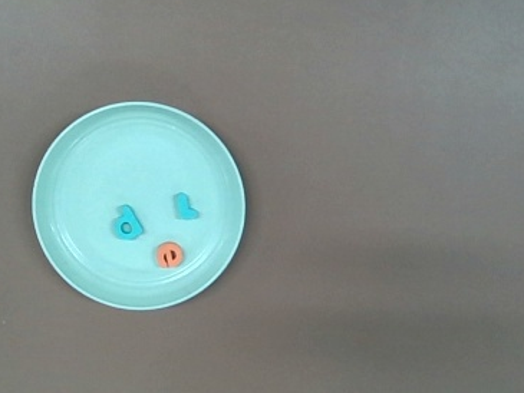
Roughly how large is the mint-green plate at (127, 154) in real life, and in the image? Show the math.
True size ≈ 19.8 cm
Edges: (33, 205), (244, 205)
Apparent size = 244 - 33 = 211 px
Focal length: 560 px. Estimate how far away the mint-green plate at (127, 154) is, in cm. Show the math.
Distance from the camera = focal length × true size / apparent size = 560 × 19.8 / 211 = 52.5 cm
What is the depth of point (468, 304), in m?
0.569
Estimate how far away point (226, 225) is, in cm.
53.6
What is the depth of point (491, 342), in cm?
57.7
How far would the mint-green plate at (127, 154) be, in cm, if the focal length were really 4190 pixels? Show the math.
Distance from the camera = focal length × true size / apparent size = 4190 × 19.8 / 211 = 393.2 cm
